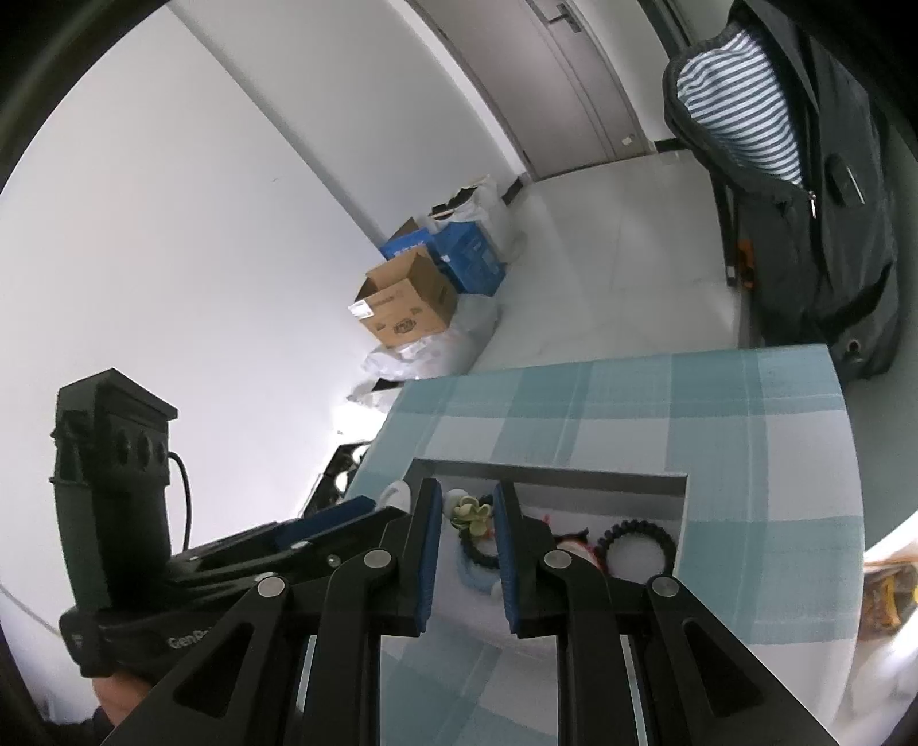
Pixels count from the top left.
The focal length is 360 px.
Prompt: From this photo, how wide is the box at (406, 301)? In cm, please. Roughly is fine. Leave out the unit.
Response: 30

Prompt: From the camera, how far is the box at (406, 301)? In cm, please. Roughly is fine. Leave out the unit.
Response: 100

